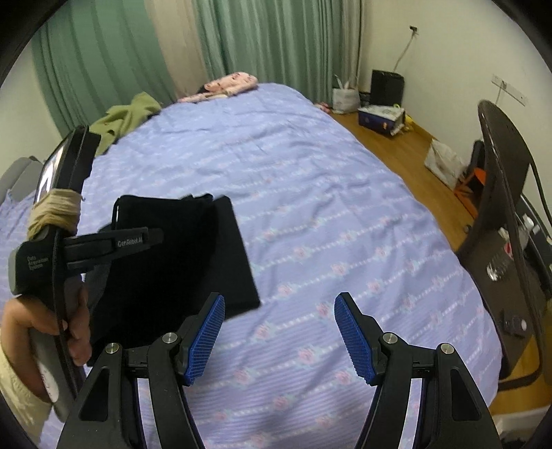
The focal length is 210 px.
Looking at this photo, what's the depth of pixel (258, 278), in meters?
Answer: 0.309
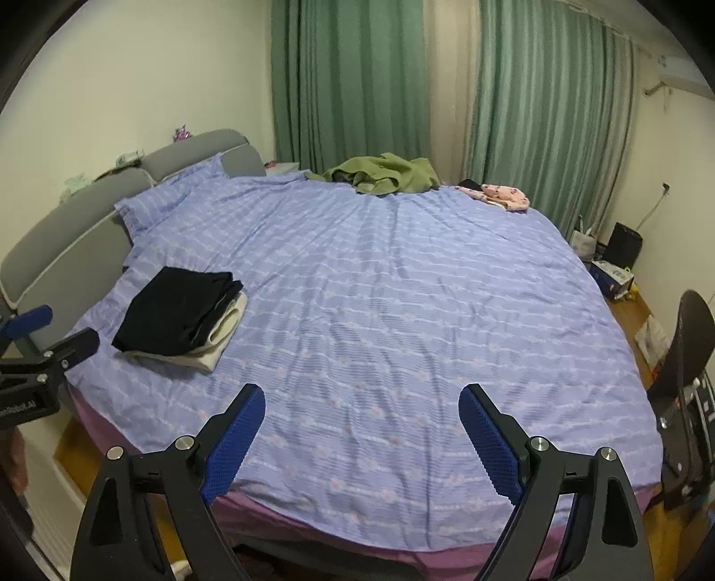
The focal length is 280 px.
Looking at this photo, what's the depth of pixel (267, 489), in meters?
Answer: 0.365
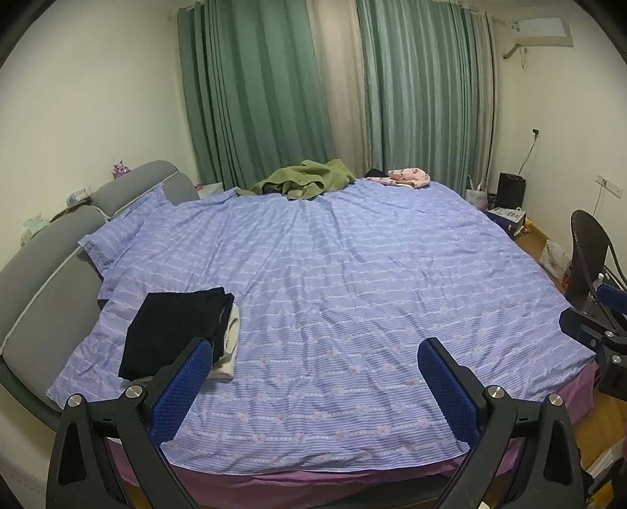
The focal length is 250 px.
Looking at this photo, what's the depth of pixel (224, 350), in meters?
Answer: 0.523
